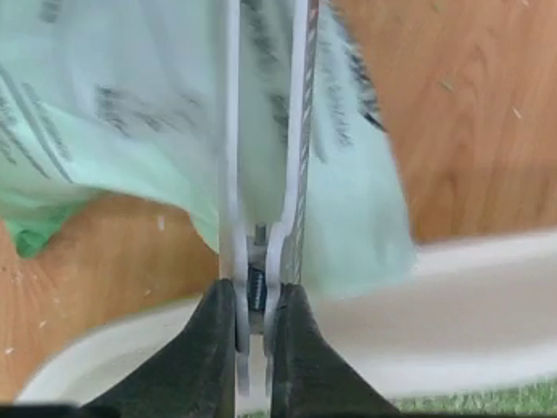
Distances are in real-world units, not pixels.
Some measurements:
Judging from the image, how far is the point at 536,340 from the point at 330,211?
About 11.6 centimeters.
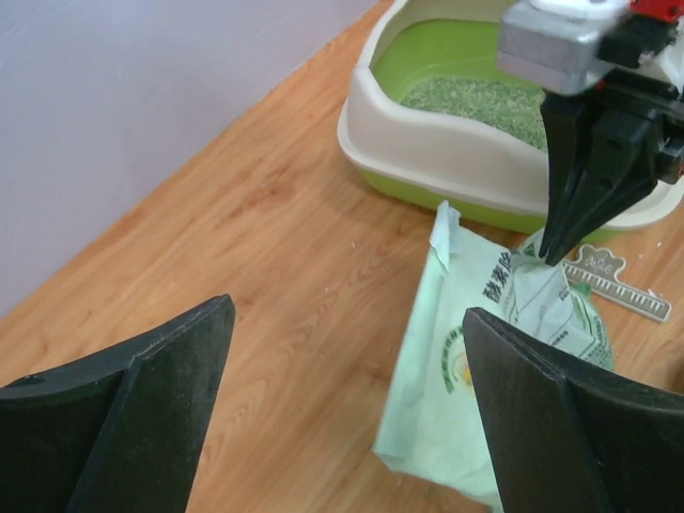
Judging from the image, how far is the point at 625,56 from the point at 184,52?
About 52.1 centimeters.
